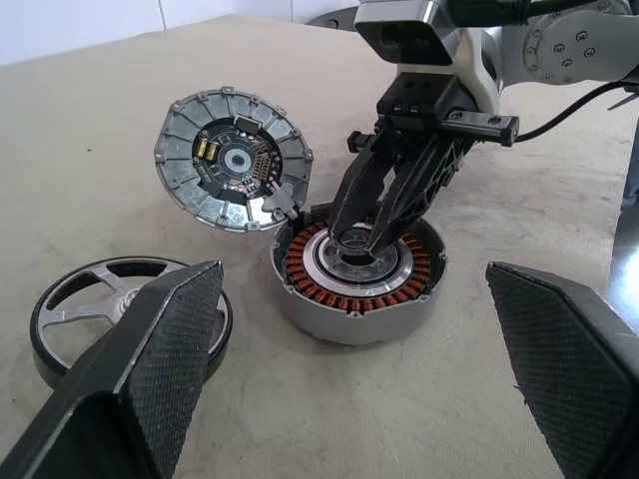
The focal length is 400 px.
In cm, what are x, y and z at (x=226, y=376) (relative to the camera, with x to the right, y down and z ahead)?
(-4.3, 6.0, 17.8)

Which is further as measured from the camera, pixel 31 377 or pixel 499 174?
pixel 499 174

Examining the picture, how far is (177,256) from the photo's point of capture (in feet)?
0.78

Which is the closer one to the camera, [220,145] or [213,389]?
[213,389]

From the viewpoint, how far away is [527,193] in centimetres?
30.1

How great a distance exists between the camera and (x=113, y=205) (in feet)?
0.92

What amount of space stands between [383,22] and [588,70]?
149 millimetres

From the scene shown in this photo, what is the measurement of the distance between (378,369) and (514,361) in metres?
0.10

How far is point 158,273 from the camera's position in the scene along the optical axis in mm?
204

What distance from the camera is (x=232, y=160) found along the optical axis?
0.22 meters

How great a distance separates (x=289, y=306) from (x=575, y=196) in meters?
0.25

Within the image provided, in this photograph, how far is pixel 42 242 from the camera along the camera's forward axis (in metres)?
0.25

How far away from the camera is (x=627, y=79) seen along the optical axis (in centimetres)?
23.4

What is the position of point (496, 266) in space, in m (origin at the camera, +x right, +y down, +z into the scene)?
(0.044, 0.005, 0.096)

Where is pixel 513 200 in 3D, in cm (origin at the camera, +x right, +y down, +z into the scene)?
(14.7, -3.4, 29.4)

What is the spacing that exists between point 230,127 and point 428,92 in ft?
0.37

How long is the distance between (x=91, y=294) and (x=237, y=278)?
0.08 m

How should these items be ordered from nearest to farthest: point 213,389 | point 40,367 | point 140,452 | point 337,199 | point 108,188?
point 140,452, point 40,367, point 213,389, point 337,199, point 108,188

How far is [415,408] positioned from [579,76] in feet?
0.74

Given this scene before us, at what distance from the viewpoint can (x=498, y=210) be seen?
0.28 metres

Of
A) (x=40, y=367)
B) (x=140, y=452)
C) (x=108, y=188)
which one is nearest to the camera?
(x=140, y=452)

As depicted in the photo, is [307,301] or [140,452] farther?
[307,301]

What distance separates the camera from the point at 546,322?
7.6 cm
